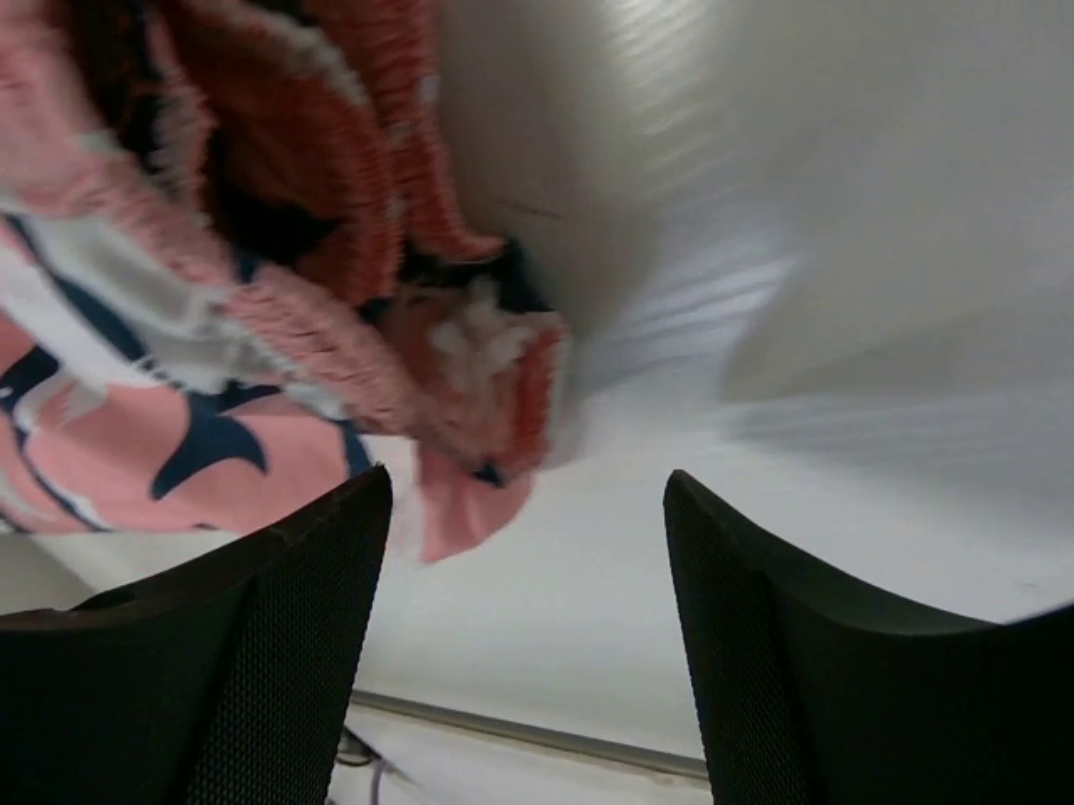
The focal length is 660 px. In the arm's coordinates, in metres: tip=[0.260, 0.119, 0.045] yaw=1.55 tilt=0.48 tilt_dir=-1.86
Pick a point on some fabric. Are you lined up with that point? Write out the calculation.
Fabric: pixel (252, 284)
Where the gripper would land: (554, 442)
Error right in the image ≈ -0.030 m
Error up in the image ≈ 0.059 m
Image right, in the arm's axes = (cos(yaw), sin(yaw)) = (cos(1.55), sin(1.55)) = (0.021, 1.000)
Image up, in the arm's axes = (-sin(yaw), cos(yaw)) = (-1.000, 0.021)
Move = error right · image right + error up · image up = -0.030 · (0.021, 1.000) + 0.059 · (-1.000, 0.021) = (-0.060, -0.029) m
Target = tip + move = (0.260, 0.119) + (-0.060, -0.029) = (0.200, 0.090) m
Length of the move = √((-0.060)² + (-0.029)²) = 0.067 m
Lined up (within 0.02 m)? 0.067 ≥ 0.02, so no
